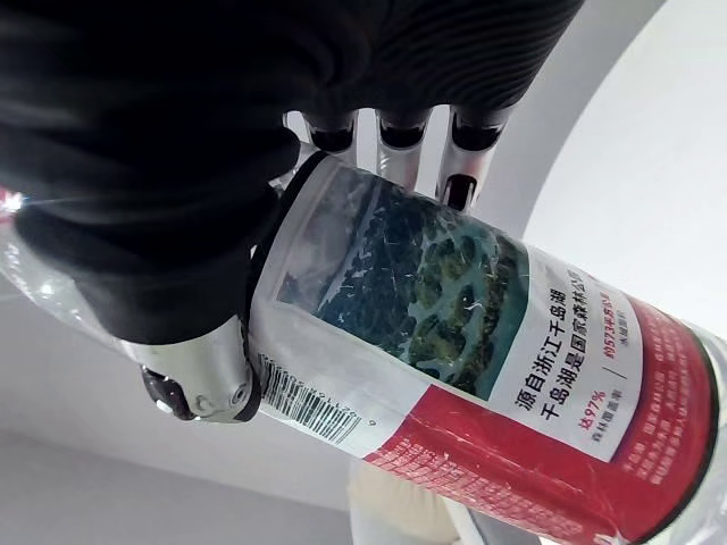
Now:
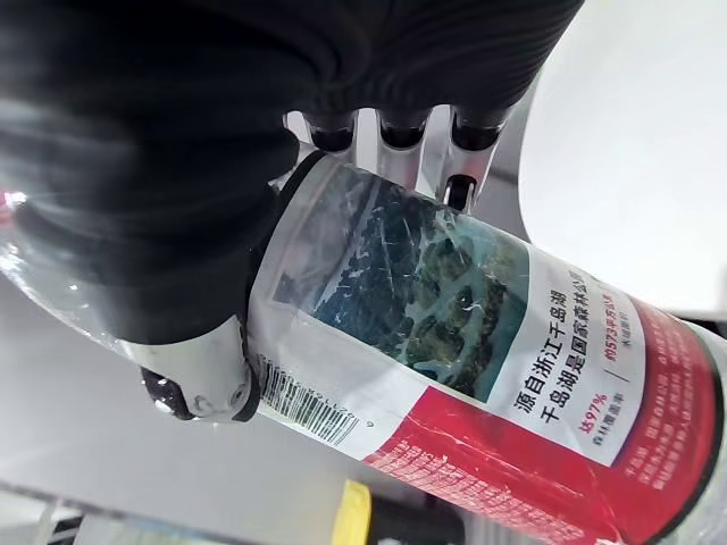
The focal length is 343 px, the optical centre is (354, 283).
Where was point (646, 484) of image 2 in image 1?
moved
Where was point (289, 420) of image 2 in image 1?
on the gripper
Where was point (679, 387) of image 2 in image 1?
moved
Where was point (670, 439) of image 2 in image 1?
moved
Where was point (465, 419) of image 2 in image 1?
moved
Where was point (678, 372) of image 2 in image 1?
moved
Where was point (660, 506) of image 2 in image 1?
moved
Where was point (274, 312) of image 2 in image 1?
moved
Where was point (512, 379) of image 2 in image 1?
moved
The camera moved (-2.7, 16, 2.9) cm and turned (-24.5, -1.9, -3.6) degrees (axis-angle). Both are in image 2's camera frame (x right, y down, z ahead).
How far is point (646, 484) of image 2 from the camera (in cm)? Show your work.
In image 1: it moved, so can't triangulate
Depth by eye ≈ 7.7 cm
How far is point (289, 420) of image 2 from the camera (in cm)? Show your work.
In image 1: it moves with the camera, so can't triangulate
Depth by eye ≈ 9.1 cm
